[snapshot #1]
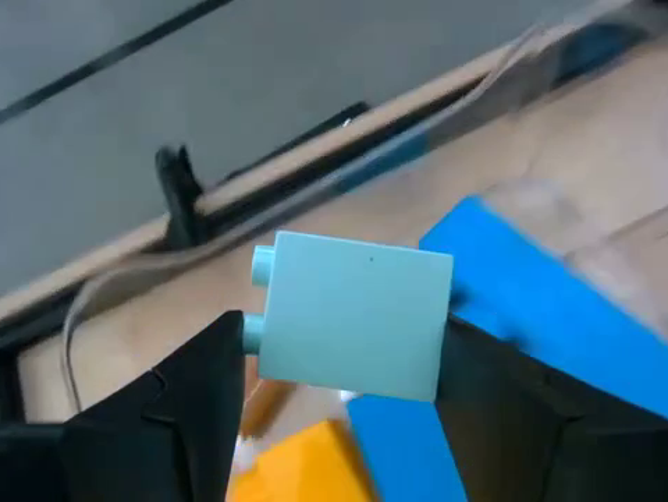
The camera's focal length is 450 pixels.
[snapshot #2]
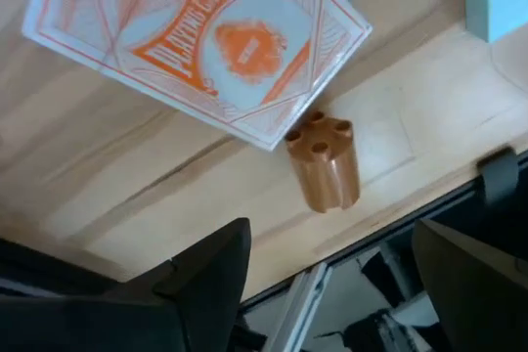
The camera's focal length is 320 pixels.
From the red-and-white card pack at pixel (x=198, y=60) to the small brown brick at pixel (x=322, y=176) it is 7.1 cm.
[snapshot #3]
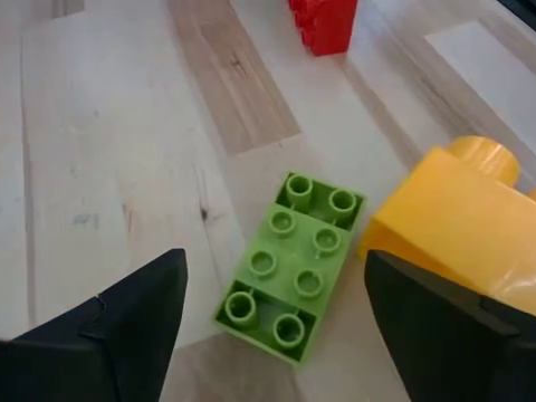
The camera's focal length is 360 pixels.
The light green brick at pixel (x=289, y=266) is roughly 3.0 cm across.
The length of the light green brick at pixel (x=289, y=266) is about 6.0 cm.
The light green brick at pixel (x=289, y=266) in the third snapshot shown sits 11.9 cm from the camera.
